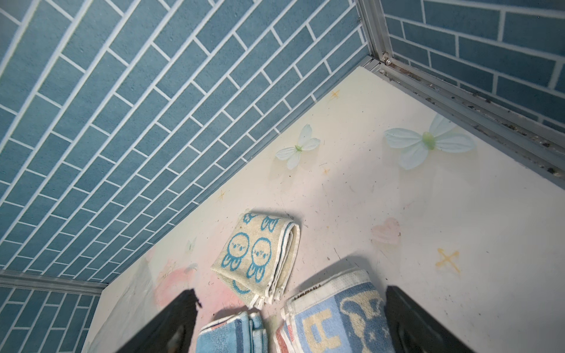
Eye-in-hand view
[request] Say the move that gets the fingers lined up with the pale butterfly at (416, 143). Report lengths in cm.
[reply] 19.5 cm right / 0.4 cm up.
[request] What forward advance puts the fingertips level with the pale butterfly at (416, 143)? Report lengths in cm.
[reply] 23.0 cm.
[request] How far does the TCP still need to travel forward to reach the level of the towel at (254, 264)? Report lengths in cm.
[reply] 18.9 cm.
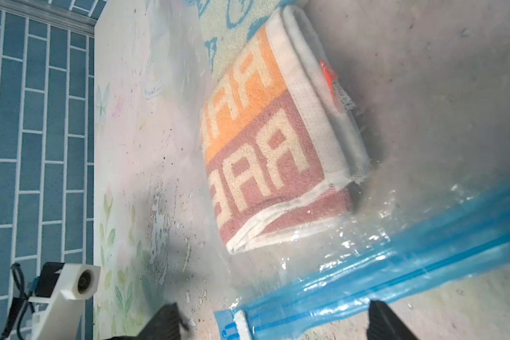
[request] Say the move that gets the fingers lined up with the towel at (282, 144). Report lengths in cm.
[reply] 1.0 cm right / 0.5 cm up.
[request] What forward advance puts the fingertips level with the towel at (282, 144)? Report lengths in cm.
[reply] 11.3 cm.
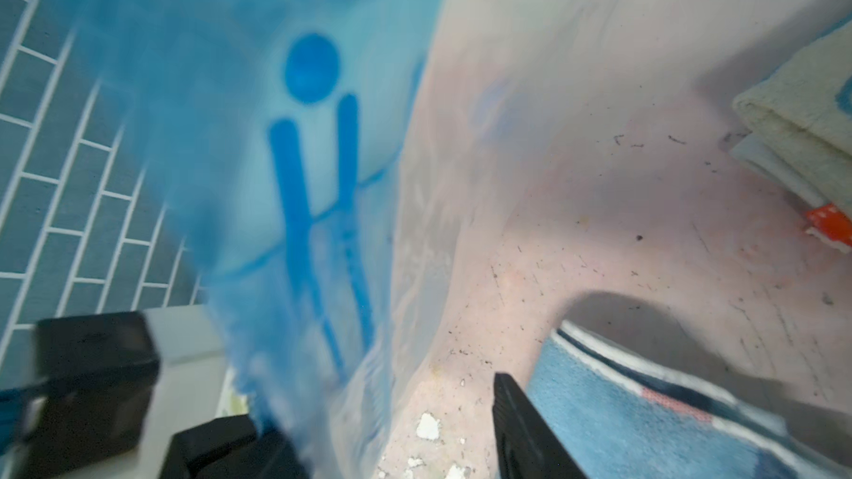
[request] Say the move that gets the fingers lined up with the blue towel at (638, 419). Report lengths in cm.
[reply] 10.8 cm right / 6.5 cm down.
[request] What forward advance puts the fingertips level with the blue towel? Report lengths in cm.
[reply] 3.2 cm.
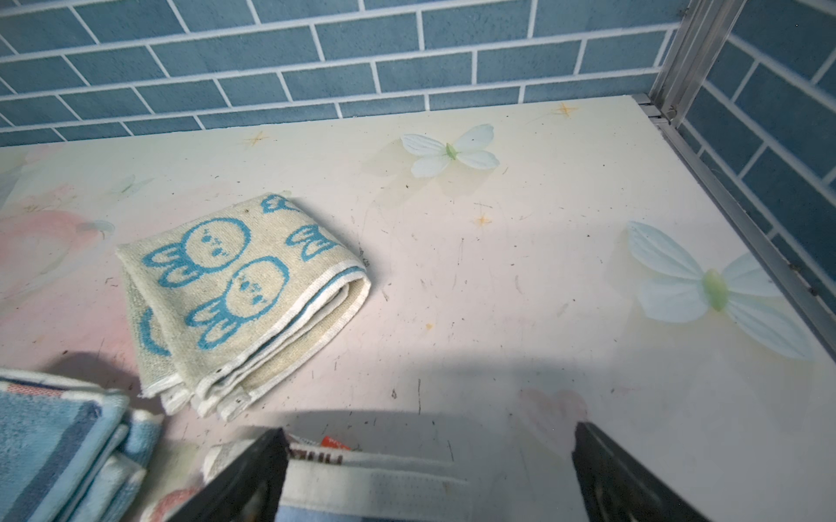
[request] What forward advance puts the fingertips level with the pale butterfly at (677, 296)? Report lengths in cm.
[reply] 10.5 cm.
